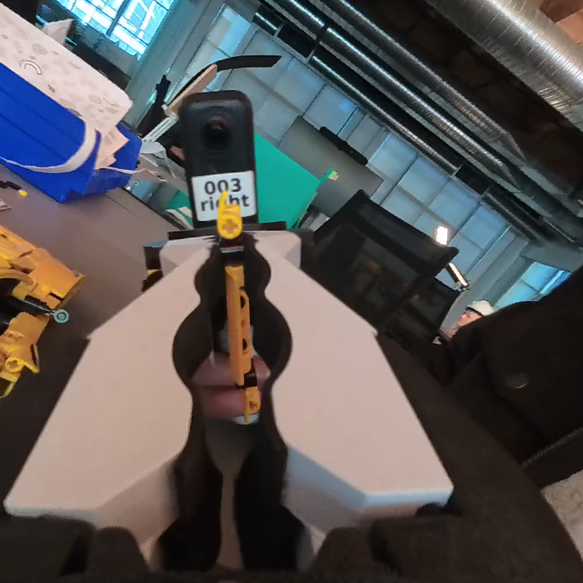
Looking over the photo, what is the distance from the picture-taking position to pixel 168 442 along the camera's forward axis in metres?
0.071

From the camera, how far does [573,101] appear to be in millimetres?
3640

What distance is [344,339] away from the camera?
9.7 cm

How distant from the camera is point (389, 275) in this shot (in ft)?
4.663

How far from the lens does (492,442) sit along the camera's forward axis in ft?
0.255

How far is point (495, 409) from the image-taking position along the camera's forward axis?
0.362 m

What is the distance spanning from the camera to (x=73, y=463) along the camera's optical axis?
0.216 ft

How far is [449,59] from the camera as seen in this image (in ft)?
17.249

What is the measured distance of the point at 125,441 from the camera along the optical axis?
0.231 feet

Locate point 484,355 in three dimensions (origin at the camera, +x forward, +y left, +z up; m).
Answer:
(0.391, -0.153, -0.053)
